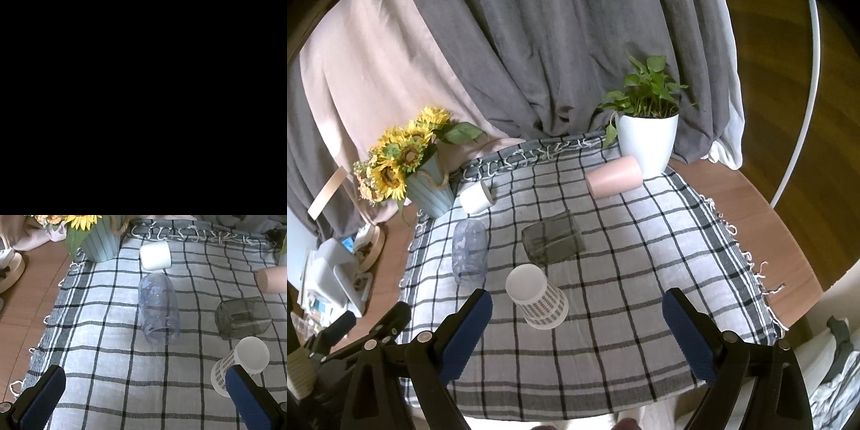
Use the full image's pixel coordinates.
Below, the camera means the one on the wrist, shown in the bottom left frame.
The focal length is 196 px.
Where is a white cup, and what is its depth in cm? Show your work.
Pixel: (155, 256)
Opposite edges: (140, 258), (170, 254)
Apparent size = √((170 - 140)² + (258 - 254)²) = 30 px
Actual size ≈ 7.0 cm
Distance from the camera = focal length · actual size / apparent size = 196 · 7.0 / 30 = 45.7 cm
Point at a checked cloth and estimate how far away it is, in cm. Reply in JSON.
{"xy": [132, 400], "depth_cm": 28.2}
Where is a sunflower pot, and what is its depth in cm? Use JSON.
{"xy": [100, 235], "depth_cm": 42.7}
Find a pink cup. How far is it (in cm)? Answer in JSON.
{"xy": [278, 279], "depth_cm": 38.0}
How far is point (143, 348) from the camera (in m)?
0.338
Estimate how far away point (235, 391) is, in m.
0.092
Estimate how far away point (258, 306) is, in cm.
36.3
